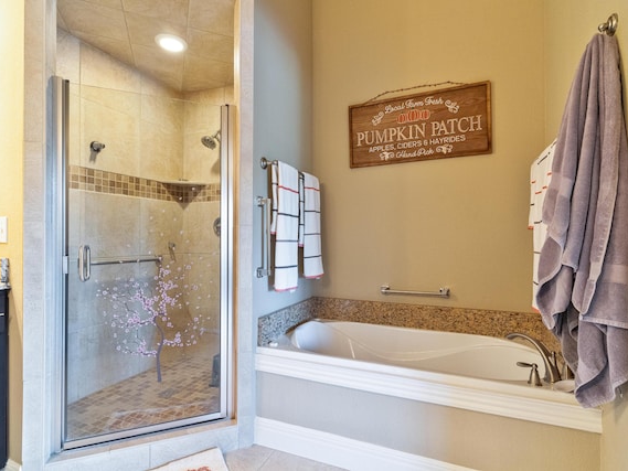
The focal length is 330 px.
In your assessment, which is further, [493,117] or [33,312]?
[493,117]

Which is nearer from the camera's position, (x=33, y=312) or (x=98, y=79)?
(x=33, y=312)

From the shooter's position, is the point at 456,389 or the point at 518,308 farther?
the point at 518,308

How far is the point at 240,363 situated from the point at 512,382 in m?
1.33

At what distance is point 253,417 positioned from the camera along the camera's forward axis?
6.11 ft

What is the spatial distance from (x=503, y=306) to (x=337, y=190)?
1.41 meters

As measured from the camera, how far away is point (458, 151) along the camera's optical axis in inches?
88.5

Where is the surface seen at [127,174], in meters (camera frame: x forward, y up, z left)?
(2.04, 0.37, 1.15)

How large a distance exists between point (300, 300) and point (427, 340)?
0.92 m

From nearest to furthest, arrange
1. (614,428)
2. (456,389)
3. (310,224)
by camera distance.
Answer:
1. (614,428)
2. (456,389)
3. (310,224)

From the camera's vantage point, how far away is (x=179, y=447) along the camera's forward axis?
1692 mm

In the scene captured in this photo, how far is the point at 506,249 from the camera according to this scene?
7.06ft

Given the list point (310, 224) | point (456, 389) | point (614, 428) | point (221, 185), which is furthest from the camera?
point (310, 224)

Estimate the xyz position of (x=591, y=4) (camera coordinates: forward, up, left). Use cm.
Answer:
(136, 95, -114)

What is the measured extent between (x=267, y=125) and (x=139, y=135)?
2.61ft

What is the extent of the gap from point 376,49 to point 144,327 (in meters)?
2.48

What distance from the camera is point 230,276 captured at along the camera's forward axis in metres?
1.89

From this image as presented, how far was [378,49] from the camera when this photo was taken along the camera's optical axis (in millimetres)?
2492

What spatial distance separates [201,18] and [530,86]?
83.1 inches

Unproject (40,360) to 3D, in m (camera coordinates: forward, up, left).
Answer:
(1.52, -0.57, 1.25)

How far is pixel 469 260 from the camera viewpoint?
7.35 ft

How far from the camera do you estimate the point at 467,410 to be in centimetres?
145

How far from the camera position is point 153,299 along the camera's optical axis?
189 centimetres
